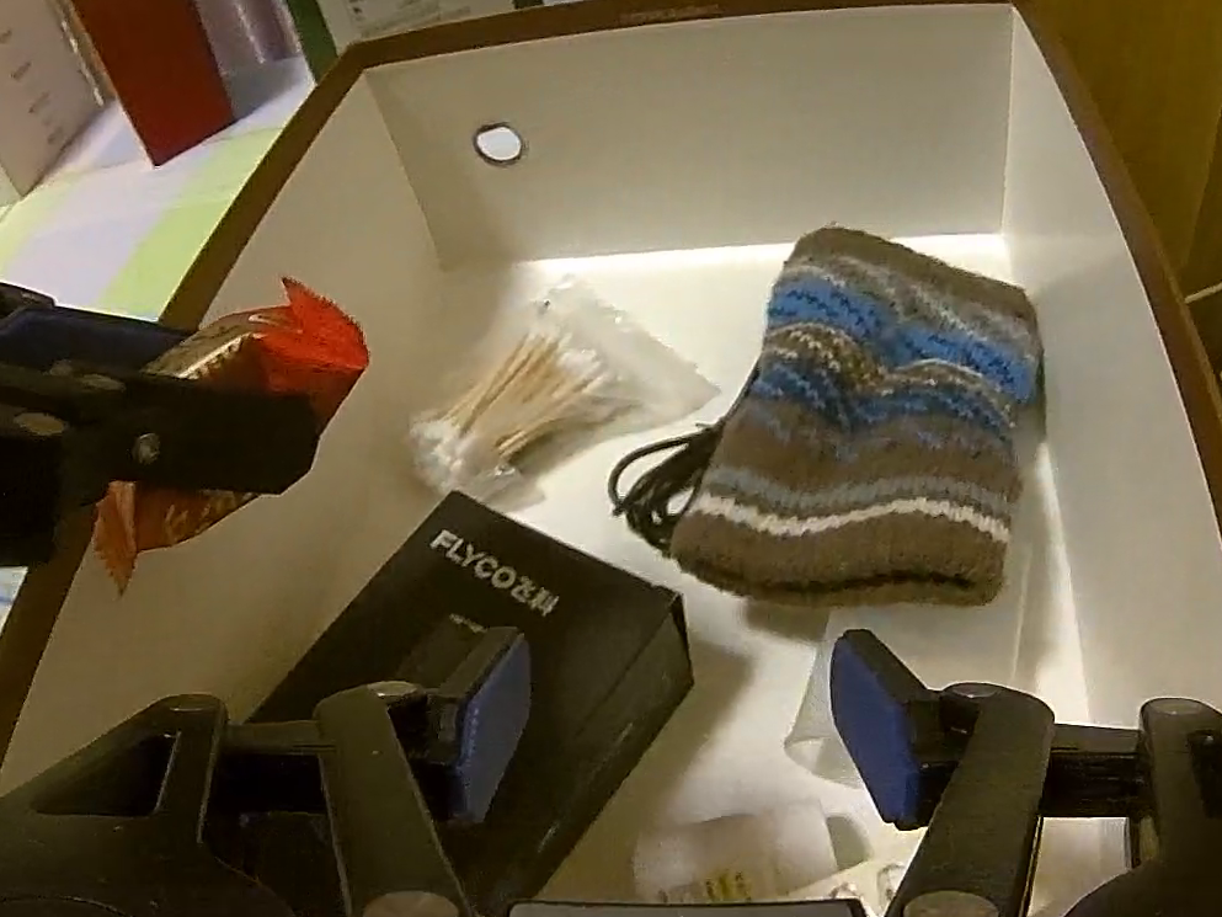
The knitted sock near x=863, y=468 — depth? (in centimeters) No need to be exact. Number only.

24

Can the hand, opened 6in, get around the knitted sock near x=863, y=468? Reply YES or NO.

YES

